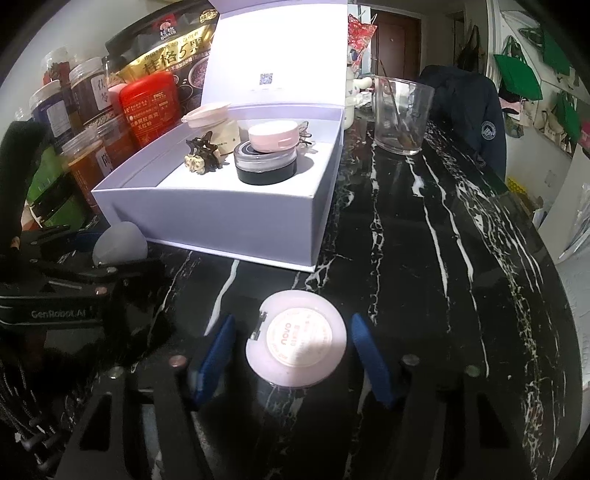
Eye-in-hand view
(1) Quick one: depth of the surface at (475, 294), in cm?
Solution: 12.8 cm
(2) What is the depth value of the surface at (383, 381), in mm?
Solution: 73 mm
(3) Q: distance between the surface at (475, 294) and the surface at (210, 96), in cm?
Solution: 41.5 cm
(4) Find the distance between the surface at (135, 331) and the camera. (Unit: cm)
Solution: 12.4 cm
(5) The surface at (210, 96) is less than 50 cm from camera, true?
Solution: yes
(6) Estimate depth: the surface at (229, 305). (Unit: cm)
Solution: 13.8 cm
